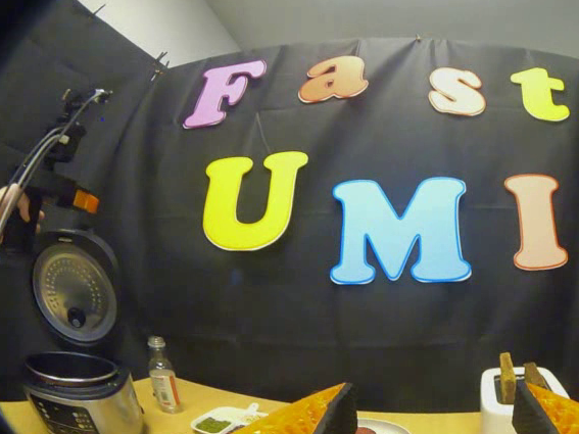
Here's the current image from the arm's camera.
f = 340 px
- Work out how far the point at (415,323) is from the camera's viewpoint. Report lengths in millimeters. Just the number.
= 719
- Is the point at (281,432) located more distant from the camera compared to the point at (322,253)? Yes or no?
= No
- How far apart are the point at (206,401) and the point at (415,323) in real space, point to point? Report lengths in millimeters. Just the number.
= 616
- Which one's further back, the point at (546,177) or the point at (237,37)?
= point at (237,37)
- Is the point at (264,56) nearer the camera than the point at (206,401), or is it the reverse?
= point at (206,401)
